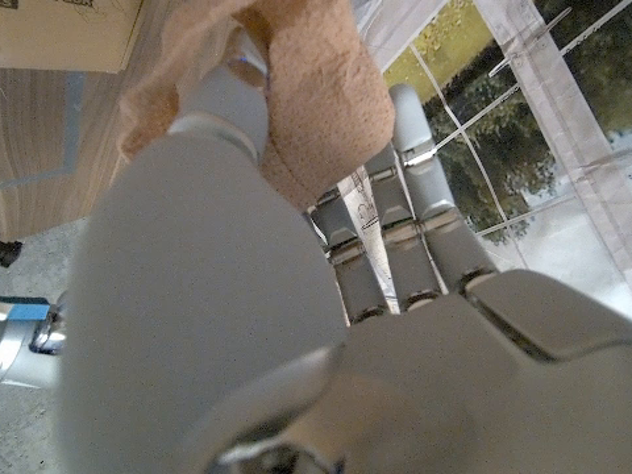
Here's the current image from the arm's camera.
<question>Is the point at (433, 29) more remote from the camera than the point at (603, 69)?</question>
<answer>Yep.</answer>
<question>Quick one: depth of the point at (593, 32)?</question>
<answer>About 0.265 meters.</answer>
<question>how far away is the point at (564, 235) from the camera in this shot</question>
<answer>About 0.318 meters.</answer>
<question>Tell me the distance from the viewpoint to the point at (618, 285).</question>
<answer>About 0.295 meters.</answer>
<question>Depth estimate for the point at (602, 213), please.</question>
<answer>About 0.287 meters.</answer>
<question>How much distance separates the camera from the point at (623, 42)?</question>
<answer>About 0.250 meters.</answer>
